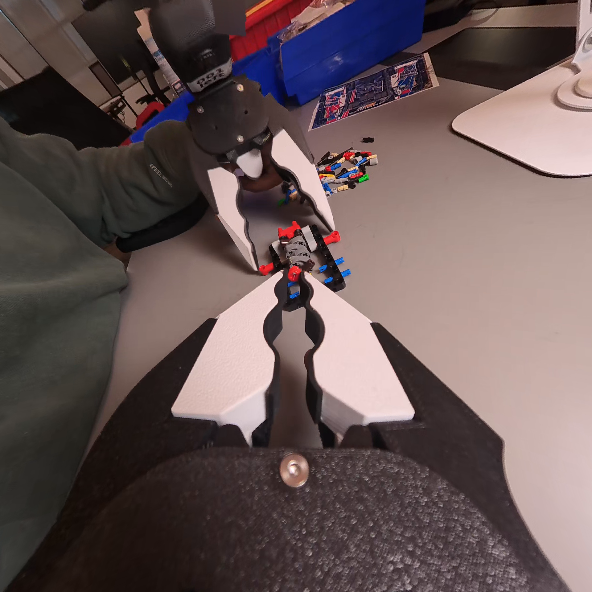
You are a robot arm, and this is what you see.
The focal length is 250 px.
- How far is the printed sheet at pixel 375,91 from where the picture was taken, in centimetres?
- 43.4 centimetres
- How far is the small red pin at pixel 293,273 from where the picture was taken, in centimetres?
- 14.9 centimetres
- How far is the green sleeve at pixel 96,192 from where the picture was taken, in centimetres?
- 35.7 centimetres
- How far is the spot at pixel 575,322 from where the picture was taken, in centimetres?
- 14.0 centimetres
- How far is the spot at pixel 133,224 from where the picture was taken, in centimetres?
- 39.3 centimetres
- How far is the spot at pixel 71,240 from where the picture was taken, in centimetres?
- 30.0 centimetres
